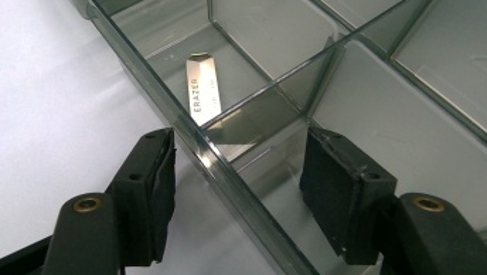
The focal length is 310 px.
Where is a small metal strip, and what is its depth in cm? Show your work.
Pixel: (203, 90)
Endpoints: (188, 90), (216, 86)
Size in pixels = sqrt((216 - 188)**2 + (90 - 86)**2) = 28 px
True size ~ 1.1 cm
Depth = focal length * true size / size in pixels = 310 * 1.1 / 28 = 12.2 cm
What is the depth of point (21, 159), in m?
0.116
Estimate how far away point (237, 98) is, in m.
0.126
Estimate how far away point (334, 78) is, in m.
0.095
